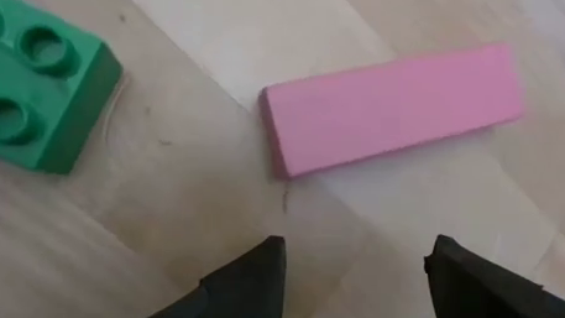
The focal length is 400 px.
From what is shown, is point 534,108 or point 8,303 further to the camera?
point 534,108

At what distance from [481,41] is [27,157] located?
0.428 feet

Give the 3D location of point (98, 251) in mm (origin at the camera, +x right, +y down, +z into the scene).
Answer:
(-46, 23, 103)

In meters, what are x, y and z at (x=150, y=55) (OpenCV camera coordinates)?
(-0.034, -0.027, 0.110)

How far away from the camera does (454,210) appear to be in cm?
12.1

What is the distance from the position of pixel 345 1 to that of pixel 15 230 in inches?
4.20

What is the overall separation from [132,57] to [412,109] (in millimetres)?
75

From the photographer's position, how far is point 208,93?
0.367ft

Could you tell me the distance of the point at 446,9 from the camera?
0.127m

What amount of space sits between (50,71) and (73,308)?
5.7cm

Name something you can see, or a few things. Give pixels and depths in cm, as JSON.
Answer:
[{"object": "pink block", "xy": [393, 107], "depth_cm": 10.7}]

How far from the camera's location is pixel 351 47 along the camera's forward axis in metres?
0.120

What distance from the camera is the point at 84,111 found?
98mm

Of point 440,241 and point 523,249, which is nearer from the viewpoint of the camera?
point 440,241

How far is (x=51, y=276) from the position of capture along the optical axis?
0.332 ft

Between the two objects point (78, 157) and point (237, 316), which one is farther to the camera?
point (78, 157)

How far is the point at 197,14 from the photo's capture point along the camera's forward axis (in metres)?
0.113

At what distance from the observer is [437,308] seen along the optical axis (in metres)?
0.093
